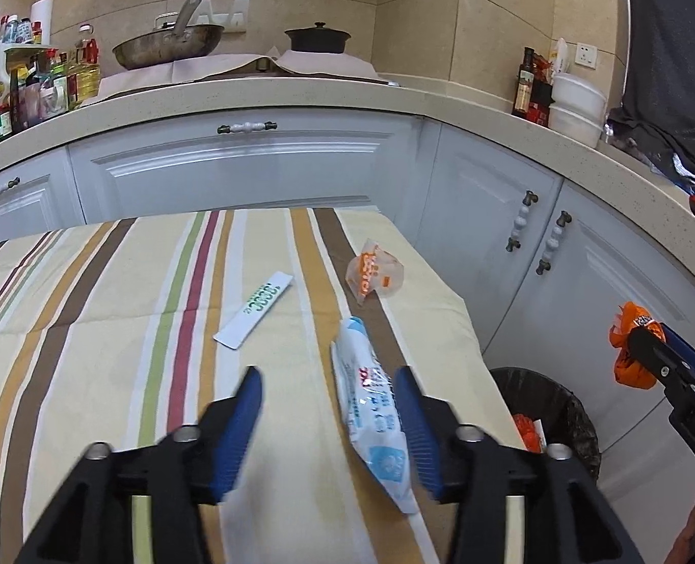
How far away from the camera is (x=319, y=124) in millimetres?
606

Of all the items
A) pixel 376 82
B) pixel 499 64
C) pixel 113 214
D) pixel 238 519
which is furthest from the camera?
pixel 499 64

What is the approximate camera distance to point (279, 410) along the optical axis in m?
0.183

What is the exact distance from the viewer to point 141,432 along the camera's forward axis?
0.149m

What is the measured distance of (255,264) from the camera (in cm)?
30.6

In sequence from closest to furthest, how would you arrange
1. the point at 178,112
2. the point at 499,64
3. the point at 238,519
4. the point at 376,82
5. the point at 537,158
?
the point at 238,519, the point at 537,158, the point at 178,112, the point at 376,82, the point at 499,64

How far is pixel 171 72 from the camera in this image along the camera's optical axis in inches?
20.15

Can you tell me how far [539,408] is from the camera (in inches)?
17.24

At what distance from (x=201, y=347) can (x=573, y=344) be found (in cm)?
53.3

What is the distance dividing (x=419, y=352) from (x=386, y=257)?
0.086 m

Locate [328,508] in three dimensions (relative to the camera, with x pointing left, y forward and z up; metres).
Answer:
(0.009, 0.136, -0.120)

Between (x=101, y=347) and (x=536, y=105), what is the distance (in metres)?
1.102

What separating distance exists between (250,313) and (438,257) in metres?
0.598

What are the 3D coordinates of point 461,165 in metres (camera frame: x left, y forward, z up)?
(-0.248, 0.615, 0.252)

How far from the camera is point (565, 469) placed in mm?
58

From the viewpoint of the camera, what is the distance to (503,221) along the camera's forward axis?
538 mm

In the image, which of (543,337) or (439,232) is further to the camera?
(439,232)

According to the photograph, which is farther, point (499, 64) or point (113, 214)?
point (499, 64)

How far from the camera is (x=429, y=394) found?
20.4cm

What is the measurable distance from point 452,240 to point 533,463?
66.6 cm

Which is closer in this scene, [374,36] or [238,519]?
[238,519]

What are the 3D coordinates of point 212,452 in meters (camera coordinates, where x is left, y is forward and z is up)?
(0.036, 0.070, -0.046)

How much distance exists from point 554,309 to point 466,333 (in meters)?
0.319
